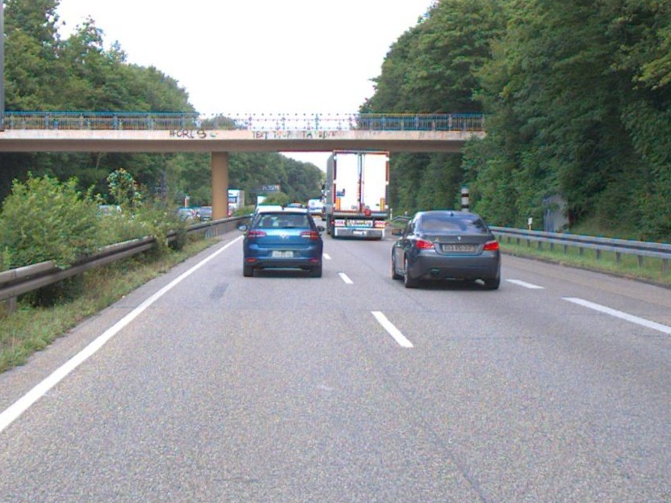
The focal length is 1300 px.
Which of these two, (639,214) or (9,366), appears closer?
(9,366)

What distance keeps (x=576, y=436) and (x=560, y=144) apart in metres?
46.2

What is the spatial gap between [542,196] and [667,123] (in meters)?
10.9

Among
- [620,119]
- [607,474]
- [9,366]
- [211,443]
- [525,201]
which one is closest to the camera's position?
[607,474]

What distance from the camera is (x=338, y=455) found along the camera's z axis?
26.6 feet

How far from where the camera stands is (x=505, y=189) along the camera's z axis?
2495 inches

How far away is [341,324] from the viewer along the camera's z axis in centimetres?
1729

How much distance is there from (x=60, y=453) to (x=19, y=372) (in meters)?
4.06

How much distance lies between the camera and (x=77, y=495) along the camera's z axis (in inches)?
274

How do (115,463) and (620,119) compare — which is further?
(620,119)

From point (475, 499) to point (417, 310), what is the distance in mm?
12739

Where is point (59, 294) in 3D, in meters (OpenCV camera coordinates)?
(-3.99, 0.59, 18.71)

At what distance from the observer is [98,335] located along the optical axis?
1540 cm

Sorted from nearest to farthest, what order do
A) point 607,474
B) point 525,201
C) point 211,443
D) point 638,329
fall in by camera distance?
point 607,474 < point 211,443 < point 638,329 < point 525,201

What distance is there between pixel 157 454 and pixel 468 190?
230ft

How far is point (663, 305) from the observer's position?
70.7 feet

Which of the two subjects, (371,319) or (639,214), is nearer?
(371,319)

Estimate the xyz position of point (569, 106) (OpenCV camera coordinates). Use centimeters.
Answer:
(776, -458, 4344)

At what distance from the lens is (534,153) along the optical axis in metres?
57.7

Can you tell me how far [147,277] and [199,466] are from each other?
19.2 metres

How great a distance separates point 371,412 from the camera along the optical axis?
32.3ft

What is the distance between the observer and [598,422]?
9.55 metres

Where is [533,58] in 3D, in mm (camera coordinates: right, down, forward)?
(6585, -6134, 43509)
